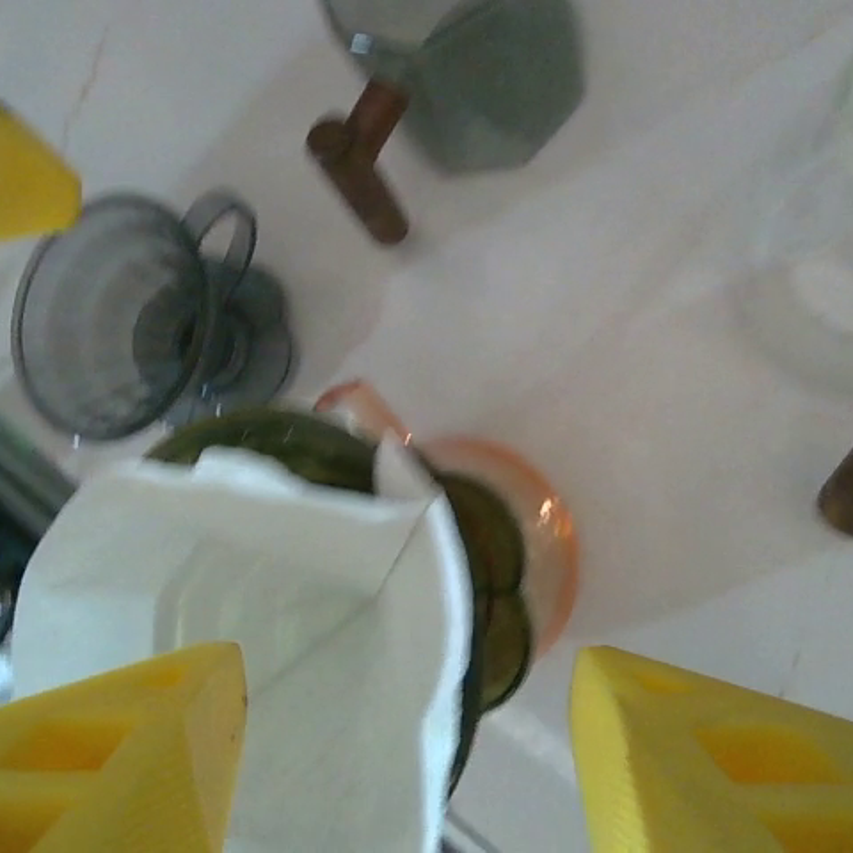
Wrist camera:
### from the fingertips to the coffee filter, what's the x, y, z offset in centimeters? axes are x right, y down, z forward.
-4.1, 0.3, 8.6

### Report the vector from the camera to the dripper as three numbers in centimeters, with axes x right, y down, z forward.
2.6, 3.5, 20.9

